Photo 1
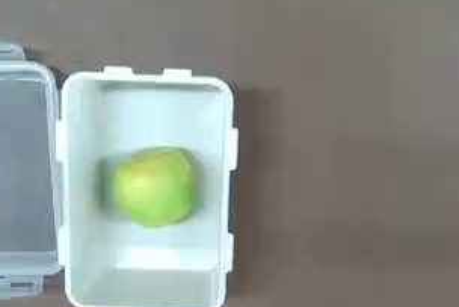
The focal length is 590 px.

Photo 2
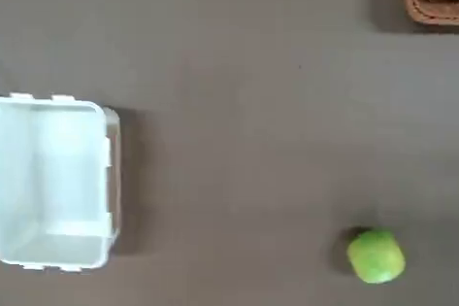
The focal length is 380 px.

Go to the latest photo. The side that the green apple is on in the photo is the right.
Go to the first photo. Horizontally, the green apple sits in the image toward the left.
